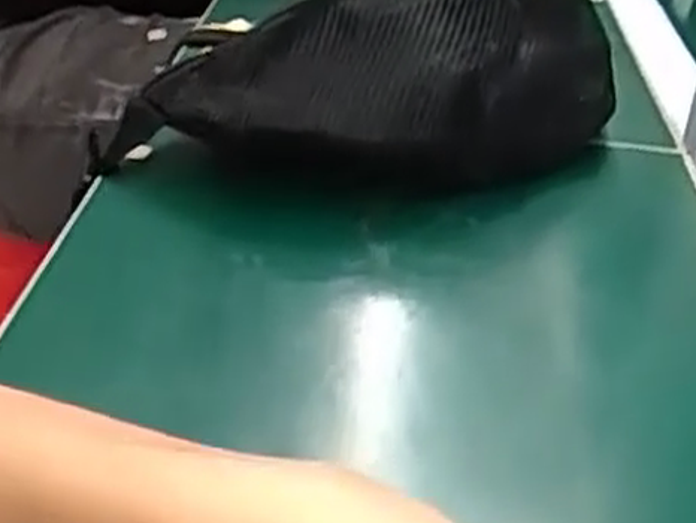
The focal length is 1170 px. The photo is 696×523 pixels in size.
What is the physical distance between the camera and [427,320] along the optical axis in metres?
0.513

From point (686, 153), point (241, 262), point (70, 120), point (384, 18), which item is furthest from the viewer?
point (70, 120)

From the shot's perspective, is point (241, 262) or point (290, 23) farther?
point (290, 23)

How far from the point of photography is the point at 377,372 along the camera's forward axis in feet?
1.745

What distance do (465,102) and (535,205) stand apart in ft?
0.244

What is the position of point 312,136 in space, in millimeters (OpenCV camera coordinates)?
(-16, -57, 534)

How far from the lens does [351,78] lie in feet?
1.793

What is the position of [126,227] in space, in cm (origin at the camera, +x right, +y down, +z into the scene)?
(-9.9, -1.5, 52.1)

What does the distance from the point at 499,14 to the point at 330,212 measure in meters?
0.152

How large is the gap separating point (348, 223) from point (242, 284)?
0.067 metres

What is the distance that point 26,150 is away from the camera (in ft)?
3.464

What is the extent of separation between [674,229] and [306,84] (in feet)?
0.666

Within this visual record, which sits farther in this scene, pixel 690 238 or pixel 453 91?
pixel 690 238

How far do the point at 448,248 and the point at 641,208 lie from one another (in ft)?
0.434

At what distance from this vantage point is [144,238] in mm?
517

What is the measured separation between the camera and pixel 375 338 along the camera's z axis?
1.698 ft

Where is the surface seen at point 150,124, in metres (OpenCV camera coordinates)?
(-0.094, -0.065, 0.553)

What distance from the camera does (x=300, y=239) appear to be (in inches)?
20.67

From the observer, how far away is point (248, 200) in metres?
0.561

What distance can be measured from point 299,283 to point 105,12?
606 millimetres

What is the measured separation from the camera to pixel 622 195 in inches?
23.57

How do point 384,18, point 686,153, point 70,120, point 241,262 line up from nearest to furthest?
point 241,262
point 384,18
point 686,153
point 70,120

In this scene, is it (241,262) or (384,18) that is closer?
(241,262)
